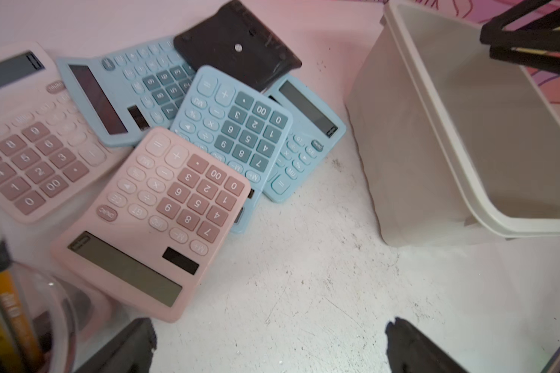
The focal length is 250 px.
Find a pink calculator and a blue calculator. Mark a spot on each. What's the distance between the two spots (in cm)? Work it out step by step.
Pink calculator: at (142, 245), depth ≈ 22.5 cm
Blue calculator: at (230, 120), depth ≈ 28.1 cm
Difference across the image ≈ 13.8 cm
Depth difference = 28.1 − 22.5 = 5.6 cm
Distance = √(difference across the image² + depth difference²) = √(13.8² + 5.6²) = 14.9 cm
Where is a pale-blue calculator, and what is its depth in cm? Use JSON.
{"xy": [315, 132], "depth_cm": 34.6}
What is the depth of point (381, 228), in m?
0.34
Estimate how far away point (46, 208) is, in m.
0.23
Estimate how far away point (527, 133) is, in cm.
32.6
